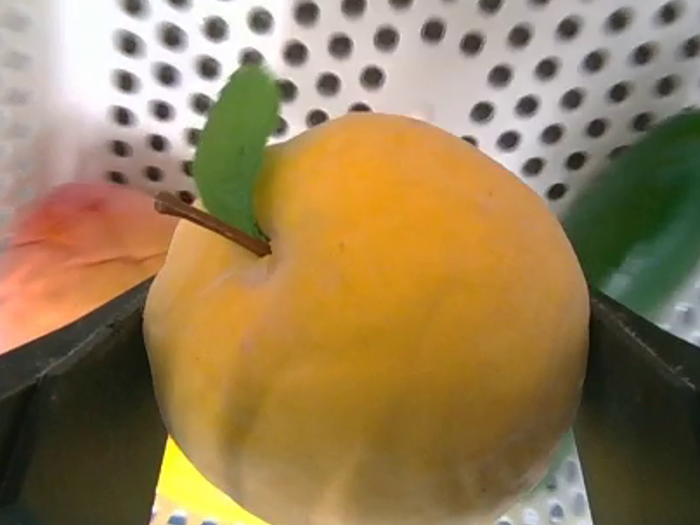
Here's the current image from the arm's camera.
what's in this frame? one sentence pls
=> A yellow-orange round fruit with a brown stem and a green leaf sits between two dark gripper fingers, over a white surface full of holes.
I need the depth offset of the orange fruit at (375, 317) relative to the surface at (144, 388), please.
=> -0.027m.
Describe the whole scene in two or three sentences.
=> A large yellow-orange fruit with a stem and leaf fills the middle of the view, with dark gripper fingers on either side. Behind it is a white perforated surface, like a basket or bin. A blurry reddish-orange fruit is on the left, a dark green object is on the right, and a bit of something bright yellow shows at the bottom.
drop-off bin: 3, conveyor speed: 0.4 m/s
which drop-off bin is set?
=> The drop-off bin is 3.
